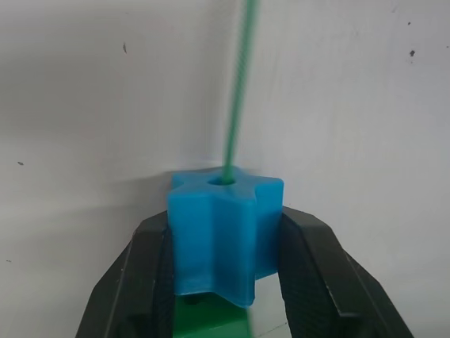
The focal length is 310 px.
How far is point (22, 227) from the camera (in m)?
0.102
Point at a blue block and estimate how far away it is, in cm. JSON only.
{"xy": [223, 225], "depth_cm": 8.0}
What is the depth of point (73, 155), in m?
0.097
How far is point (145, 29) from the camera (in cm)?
8.8
